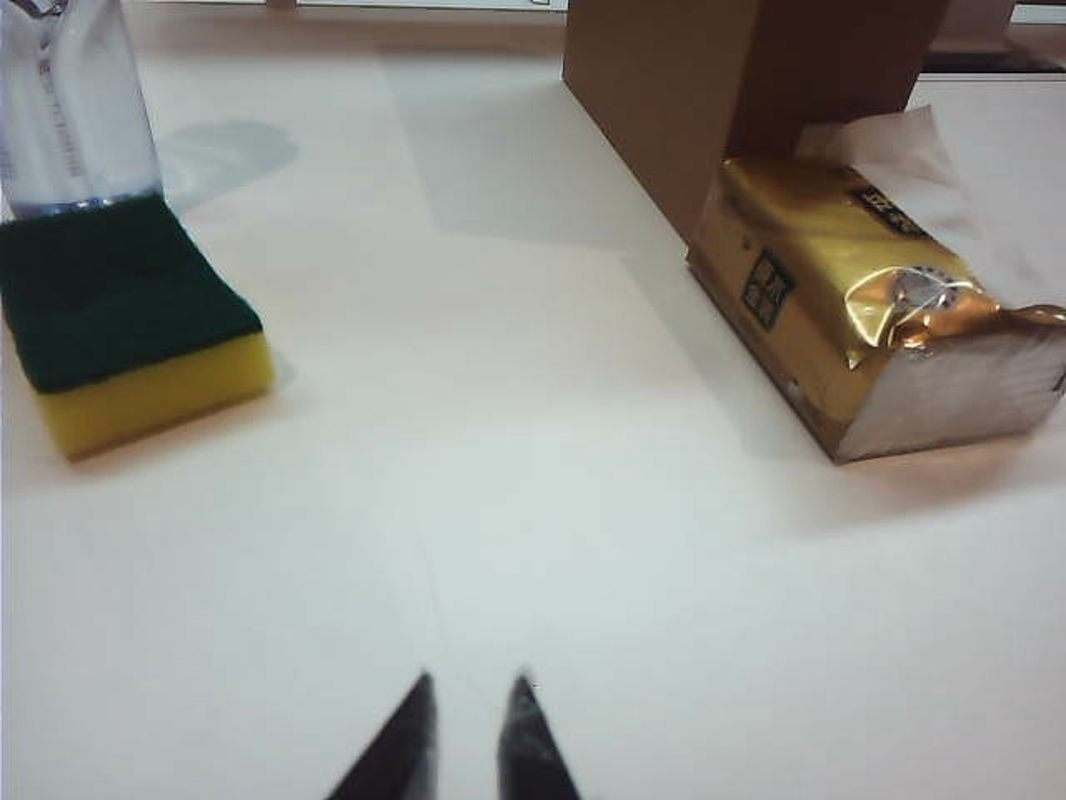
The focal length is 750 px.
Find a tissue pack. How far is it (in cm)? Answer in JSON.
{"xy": [886, 342], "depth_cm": 25.5}
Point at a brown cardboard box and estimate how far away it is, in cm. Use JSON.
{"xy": [687, 82], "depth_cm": 36.5}
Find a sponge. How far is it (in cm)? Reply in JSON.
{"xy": [135, 340], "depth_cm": 24.8}
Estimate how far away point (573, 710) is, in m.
0.20
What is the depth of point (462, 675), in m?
0.21
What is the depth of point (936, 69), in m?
0.67
